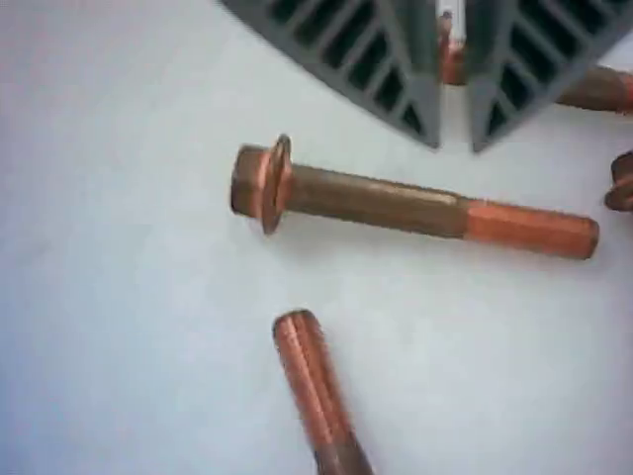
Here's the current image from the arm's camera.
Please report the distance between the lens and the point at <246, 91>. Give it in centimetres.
19.3 centimeters
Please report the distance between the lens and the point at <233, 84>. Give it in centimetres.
19.3 centimeters
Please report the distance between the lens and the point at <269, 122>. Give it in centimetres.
19.5 centimeters
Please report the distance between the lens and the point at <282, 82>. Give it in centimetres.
19.1 centimeters
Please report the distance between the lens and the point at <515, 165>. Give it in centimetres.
19.2 centimeters
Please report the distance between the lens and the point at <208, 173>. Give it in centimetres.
19.8 centimeters
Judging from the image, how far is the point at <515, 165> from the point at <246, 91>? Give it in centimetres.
12.0 centimeters
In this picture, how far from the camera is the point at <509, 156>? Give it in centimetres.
19.2 centimeters
